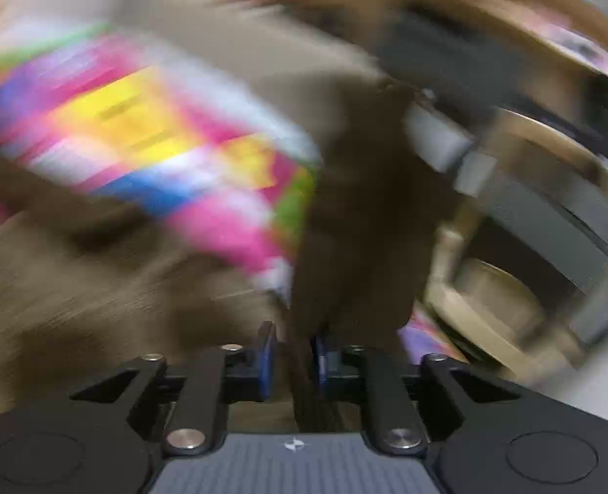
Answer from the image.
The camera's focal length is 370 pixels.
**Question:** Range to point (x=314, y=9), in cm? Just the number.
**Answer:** 155.1

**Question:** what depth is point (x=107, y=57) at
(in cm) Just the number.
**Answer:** 49.8

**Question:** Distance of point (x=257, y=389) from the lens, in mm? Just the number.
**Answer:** 88

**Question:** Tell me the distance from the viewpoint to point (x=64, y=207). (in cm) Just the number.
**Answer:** 24.7

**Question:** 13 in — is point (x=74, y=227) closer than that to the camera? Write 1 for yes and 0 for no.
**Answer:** 1

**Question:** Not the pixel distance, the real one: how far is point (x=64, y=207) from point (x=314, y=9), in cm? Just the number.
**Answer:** 176.5

